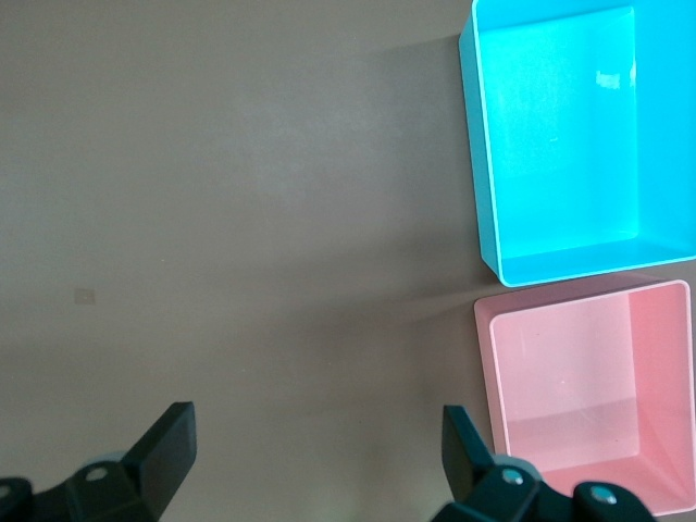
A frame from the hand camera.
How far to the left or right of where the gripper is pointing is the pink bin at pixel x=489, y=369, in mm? 199 mm right
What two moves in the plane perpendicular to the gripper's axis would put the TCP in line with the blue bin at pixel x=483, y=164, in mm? 169 mm right, then 135 mm up
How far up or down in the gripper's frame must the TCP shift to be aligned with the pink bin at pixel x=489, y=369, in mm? 126 mm down
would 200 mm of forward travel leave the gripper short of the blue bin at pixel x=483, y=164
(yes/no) yes
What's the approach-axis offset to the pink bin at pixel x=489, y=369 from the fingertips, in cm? about 37.9 cm
